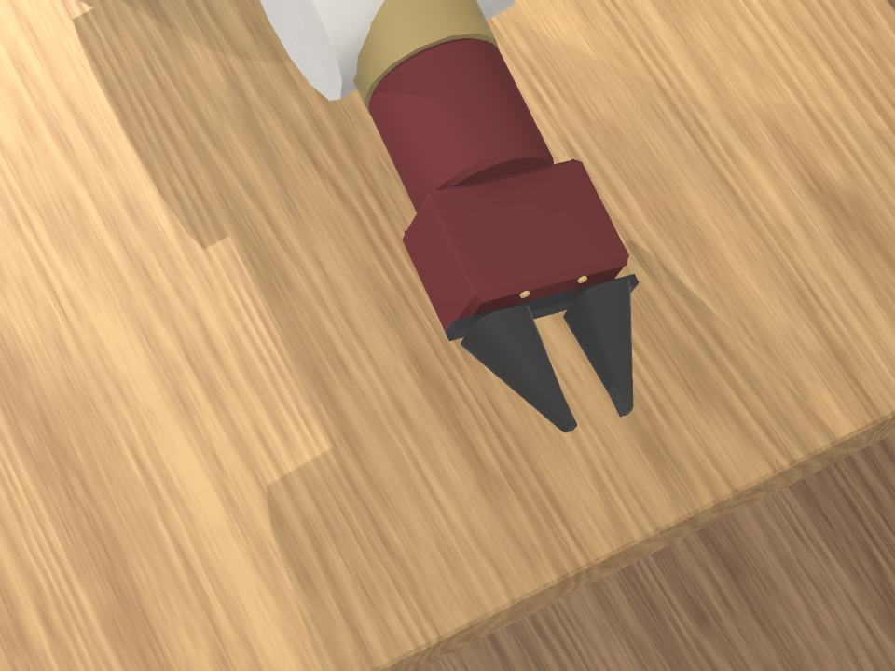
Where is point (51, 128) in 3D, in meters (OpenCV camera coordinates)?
(-0.238, -0.125, 1.295)

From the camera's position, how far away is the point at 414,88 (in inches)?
42.57

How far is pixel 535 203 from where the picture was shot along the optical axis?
1.075m

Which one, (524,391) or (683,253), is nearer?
(524,391)

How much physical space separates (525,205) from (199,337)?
0.243 m

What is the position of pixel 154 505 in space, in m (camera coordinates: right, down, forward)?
(-0.160, 0.093, 1.173)

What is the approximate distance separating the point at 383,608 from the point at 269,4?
0.329 metres

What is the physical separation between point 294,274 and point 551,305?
0.222 m

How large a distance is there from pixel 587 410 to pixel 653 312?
0.239 feet

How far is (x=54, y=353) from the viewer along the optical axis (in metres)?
1.220

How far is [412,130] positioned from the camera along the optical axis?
3.544ft

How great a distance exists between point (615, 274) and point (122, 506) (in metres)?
0.303

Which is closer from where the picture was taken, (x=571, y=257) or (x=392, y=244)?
(x=571, y=257)

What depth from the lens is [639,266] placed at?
123.7 cm

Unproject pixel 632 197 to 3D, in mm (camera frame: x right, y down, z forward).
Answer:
(108, -81, 1260)

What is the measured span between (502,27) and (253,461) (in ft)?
1.066

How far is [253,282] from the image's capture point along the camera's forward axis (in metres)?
1.239

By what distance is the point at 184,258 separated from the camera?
49.13 inches

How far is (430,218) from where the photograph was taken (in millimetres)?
1060

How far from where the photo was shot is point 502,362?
104.8 cm
